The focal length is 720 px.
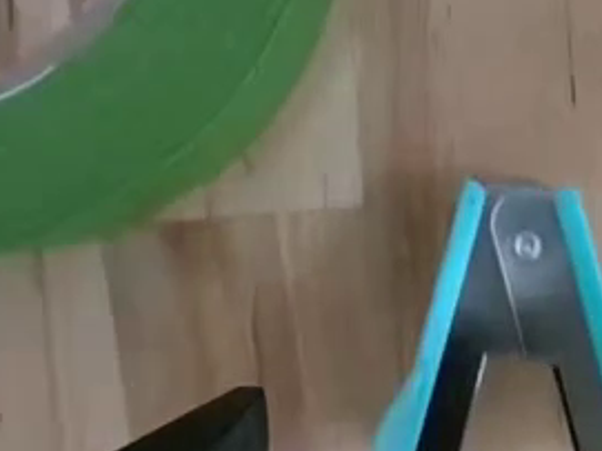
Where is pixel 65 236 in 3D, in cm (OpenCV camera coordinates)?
(-3.3, 0.2, 11.1)

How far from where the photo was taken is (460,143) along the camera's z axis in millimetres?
123

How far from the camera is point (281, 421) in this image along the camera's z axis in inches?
5.10

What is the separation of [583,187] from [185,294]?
71 mm

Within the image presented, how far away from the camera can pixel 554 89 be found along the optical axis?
12.0 centimetres

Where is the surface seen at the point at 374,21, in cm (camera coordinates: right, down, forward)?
(1.3, -3.4, 12.4)

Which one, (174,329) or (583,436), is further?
(174,329)

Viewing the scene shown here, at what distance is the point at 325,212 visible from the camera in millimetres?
126

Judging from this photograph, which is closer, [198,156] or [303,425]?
[198,156]

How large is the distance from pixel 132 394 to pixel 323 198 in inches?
1.89

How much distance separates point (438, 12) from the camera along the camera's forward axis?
0.122 m

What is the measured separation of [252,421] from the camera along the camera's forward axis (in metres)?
0.101

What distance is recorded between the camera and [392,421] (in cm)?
11.0

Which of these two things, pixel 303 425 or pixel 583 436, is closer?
pixel 583 436

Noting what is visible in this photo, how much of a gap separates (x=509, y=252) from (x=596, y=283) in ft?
0.047

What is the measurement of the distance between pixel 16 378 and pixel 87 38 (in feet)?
0.205

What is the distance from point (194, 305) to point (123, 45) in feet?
0.147

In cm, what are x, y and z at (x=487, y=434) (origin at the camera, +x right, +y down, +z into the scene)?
(3.3, 3.7, 12.3)

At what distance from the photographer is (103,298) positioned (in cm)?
13.1

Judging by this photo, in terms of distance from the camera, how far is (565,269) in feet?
0.350

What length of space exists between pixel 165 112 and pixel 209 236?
28 millimetres
